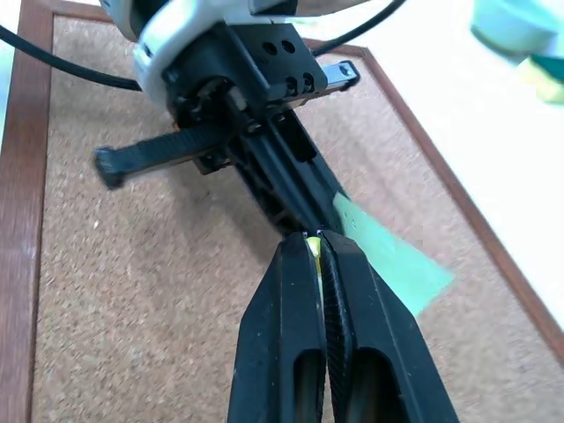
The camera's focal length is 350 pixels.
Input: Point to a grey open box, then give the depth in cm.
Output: I don't see any grey open box in this image.
